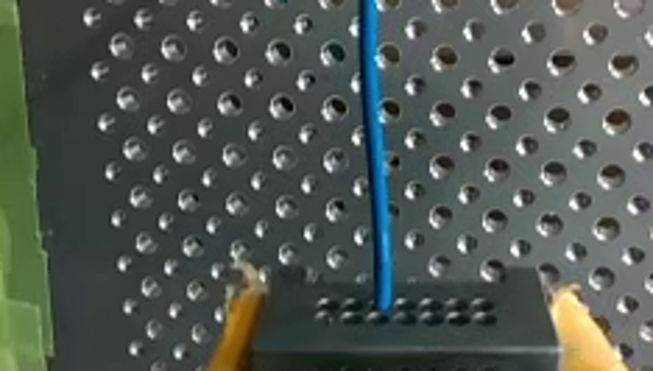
Prompt: The spot at (x=272, y=87) and the dark connector located at (x=411, y=322): which one is nearer to the camera? Reply in plain English.
Response: Closer: the dark connector located at (x=411, y=322)

Prompt: Say the depth of the spot at (x=651, y=107). Reply in plain English.
Response: 10.9in or so.

Prompt: Report the depth value at the spot at (x=20, y=333). Reply in plain English.
Response: Roughly 14.9in from the viewpoint.

Prompt: Would you say the spot at (x=587, y=174) lies more than 6in from where the camera is? Write 1 for yes and 0 for no.
Response: 1

Prompt: How far from the spot at (x=79, y=319) is the dark connector located at (x=411, y=322)? Reply in plain English.
Response: Best guess: 10.7in.

Prompt: From the camera's point of view, is the spot at (x=523, y=57) more than 6in away? Write 1 for yes and 0 for no.
Response: 1

Prompt: I need to know which is nearer the camera, the spot at (x=79, y=319) or the spot at (x=302, y=366). Reply in plain English.
Response: I'd say the spot at (x=302, y=366).

Prompt: What distance separates the spot at (x=651, y=107) from the spot at (x=587, y=174)? Reply in plain English.
Response: Straight line: 1.2in.

